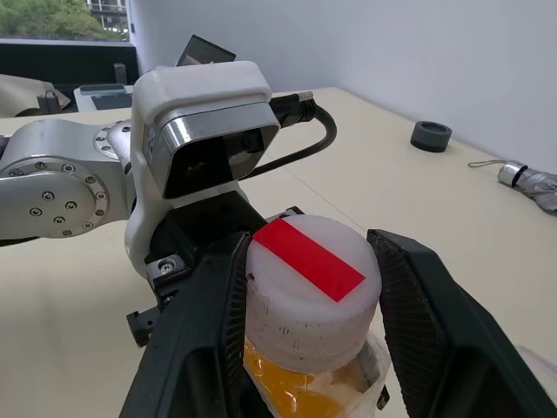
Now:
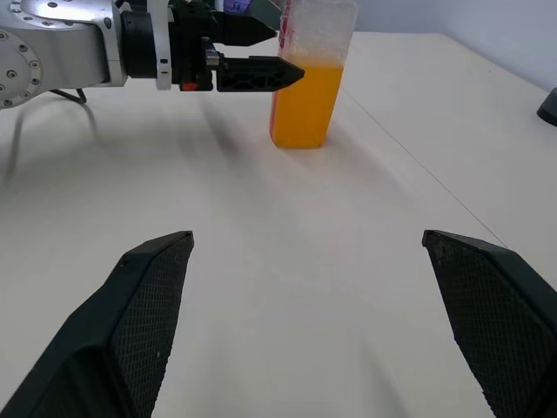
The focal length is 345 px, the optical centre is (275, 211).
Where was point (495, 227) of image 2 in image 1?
hidden
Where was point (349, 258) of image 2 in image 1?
hidden
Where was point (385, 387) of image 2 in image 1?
hidden
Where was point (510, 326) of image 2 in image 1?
on the gripper
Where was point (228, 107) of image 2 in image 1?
hidden
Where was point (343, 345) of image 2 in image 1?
hidden
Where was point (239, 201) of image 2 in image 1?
hidden
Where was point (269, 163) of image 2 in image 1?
hidden
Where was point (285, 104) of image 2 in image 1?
hidden
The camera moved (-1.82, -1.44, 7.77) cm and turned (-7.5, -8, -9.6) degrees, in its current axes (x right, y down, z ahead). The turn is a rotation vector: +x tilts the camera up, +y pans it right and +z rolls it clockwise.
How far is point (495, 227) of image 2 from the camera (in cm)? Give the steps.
In image 1: hidden, so can't triangulate
Depth by eye ≈ 29.7 cm
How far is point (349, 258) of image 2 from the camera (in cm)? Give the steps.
In image 1: hidden, so can't triangulate
Depth by eye ≈ 24.7 cm
